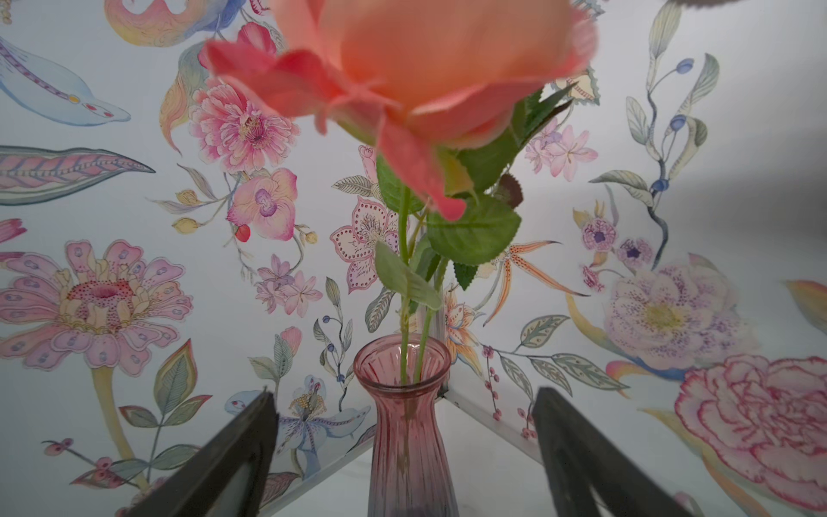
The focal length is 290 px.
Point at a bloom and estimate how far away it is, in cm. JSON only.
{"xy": [96, 309], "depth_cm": 31.5}
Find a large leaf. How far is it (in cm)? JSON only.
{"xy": [472, 239], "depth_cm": 15.9}
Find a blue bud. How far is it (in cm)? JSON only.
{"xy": [687, 63], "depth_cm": 27.2}
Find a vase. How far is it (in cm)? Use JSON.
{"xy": [411, 487], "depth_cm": 26.5}
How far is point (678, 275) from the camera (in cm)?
29.7
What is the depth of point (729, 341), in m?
0.275
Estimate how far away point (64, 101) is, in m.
0.287
